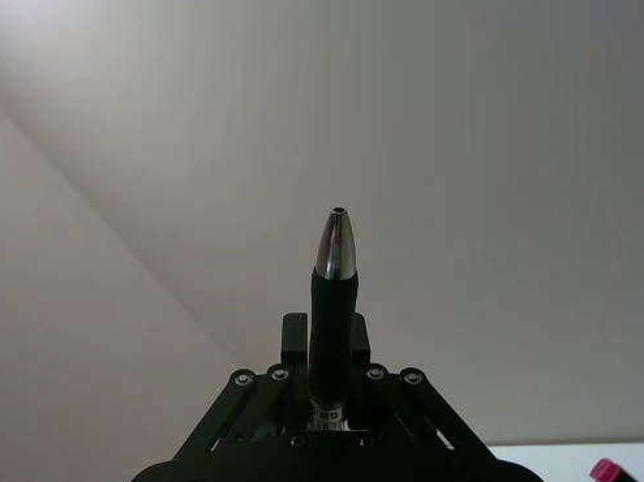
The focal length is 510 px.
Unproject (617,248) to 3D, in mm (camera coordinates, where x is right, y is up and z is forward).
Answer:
(206, -5, 370)

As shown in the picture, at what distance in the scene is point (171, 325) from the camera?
889 millimetres

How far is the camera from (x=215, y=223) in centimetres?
68.8

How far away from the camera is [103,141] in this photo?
736mm

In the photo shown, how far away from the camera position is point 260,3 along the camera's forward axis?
0.42 metres

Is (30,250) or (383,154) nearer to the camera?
(383,154)

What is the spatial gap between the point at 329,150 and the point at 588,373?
300 mm

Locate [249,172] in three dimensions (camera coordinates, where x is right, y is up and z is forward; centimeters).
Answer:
(-8.2, 7.7, 57.3)

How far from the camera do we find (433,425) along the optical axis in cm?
14.1

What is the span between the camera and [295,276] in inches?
25.70

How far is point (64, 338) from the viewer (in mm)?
783

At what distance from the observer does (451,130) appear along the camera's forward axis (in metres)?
0.39

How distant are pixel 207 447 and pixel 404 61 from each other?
0.32 metres

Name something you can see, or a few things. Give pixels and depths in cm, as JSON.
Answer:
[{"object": "pen", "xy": [333, 291], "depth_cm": 13.0}]

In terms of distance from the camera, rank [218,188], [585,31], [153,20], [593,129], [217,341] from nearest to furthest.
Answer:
1. [585,31]
2. [593,129]
3. [153,20]
4. [218,188]
5. [217,341]

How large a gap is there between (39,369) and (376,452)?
78.0 cm

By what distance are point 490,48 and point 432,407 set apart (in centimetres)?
26.9

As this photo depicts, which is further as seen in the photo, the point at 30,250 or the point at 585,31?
the point at 30,250
